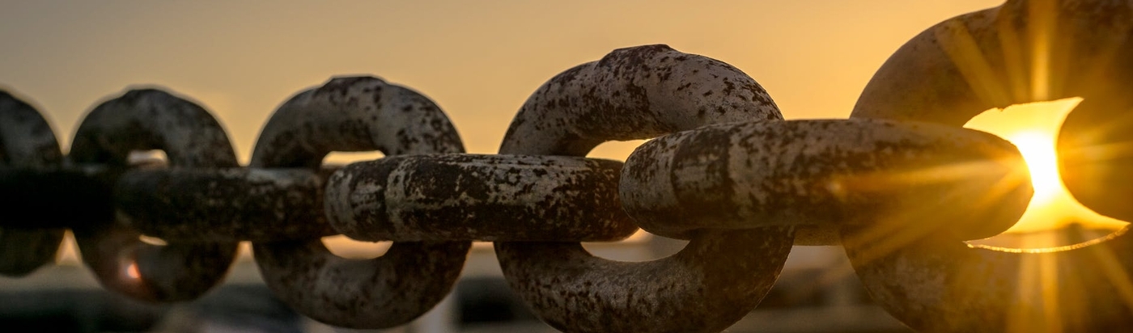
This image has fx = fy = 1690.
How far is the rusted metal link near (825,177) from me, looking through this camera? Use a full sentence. The range from the camera to the rusted metal link near (825,177) is 58.0cm.
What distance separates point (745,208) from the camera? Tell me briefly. From the lens, point (745,208) is about 59.2cm away.
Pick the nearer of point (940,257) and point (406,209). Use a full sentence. When point (940,257) and point (406,209) are compared by distance to the camera, the closer is point (940,257).
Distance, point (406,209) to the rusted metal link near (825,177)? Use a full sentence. The segment joining point (406,209) and the rusted metal link near (825,177) has a length of 20.1cm.
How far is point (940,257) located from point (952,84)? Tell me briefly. Going straight from point (940,257) to point (952,84) covers 6.9cm.
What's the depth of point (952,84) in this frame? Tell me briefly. From the lens, point (952,84) is about 63.5cm away.
